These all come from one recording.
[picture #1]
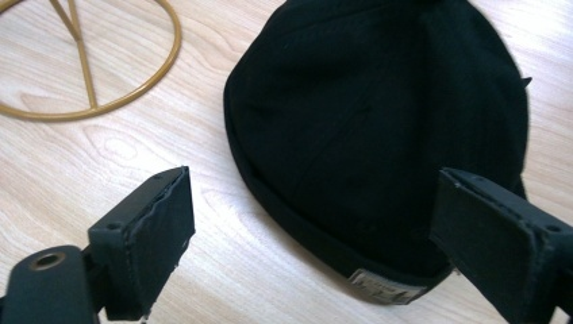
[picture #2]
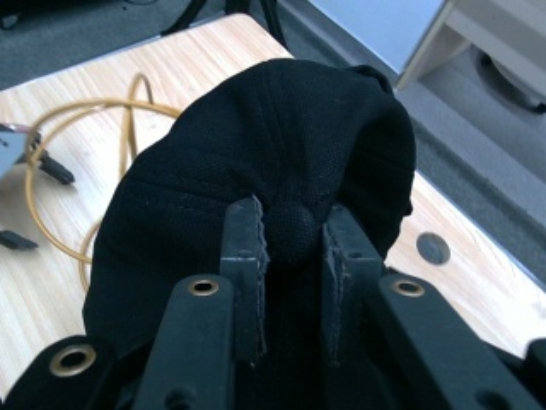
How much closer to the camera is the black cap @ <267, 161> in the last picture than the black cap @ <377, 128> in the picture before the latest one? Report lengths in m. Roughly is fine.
0.02m.
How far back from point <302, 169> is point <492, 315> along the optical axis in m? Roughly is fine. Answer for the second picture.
0.40m.
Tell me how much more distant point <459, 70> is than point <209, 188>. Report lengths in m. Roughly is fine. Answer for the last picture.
1.73m.
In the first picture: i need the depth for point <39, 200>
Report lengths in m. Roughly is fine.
0.18m.
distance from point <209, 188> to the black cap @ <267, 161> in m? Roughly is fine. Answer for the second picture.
0.02m.
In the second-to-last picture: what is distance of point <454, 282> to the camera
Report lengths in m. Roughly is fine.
0.17m.
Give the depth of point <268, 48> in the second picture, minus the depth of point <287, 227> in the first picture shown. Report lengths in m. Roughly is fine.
0.52m.
